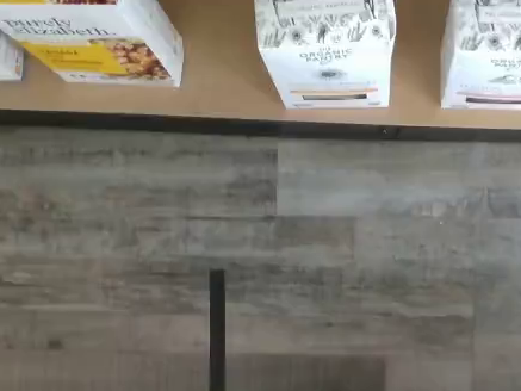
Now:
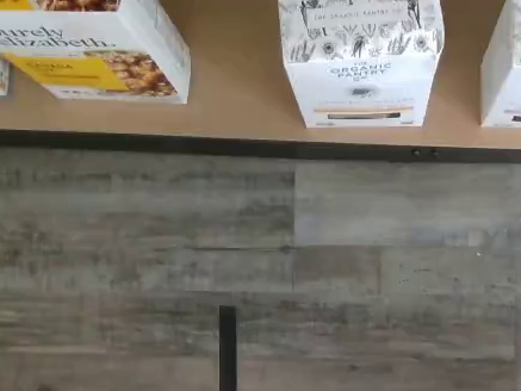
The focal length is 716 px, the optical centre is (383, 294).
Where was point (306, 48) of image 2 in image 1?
[278, 35]
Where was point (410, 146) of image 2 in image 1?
[378, 125]
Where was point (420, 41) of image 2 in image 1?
[375, 29]
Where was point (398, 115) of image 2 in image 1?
[365, 96]
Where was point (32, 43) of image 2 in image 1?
[44, 32]
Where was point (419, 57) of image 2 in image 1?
[374, 44]
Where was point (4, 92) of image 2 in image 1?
[19, 76]
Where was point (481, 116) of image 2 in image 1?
[440, 98]
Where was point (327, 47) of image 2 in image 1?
[295, 34]
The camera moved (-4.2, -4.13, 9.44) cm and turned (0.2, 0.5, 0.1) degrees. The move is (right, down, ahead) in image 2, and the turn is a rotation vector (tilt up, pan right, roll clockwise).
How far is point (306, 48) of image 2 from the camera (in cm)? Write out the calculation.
Match in image 1: (278, 35)
Lens distortion: small
Corrected for the turn = (278, 35) rotated by (-0.2, -0.5, -0.1) degrees = (271, 38)
Disparity in x = 271 - 306 = -35 px
Pixels from centre = 271 - 383 = -112 px
Depth = (focal length × move right - pixels from centre × move ahead) / disparity = (716 × (-4.2) - (-112) × 9.44) / (-35) = (-3007.2 - (-1057.28)) / (-35) = -1949.92 / (-35) = 55.7 cm
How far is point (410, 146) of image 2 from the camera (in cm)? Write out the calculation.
Match in image 1: (378, 125)
Lens distortion: small
Corrected for the turn = (378, 125) rotated by (-0.2, -0.5, -0.1) degrees = (371, 128)
Disparity in x = 371 - 410 = -39 px
Pixels from centre = 371 - 383 = -12 px
Depth = (focal length × move right - pixels from centre × move ahead) / disparity = (716 × (-4.2) - (-12) × 9.44) / (-39) = (-3007.2 - (-113.28)) / (-39) = -2893.92 / (-39) = 74.2 cm
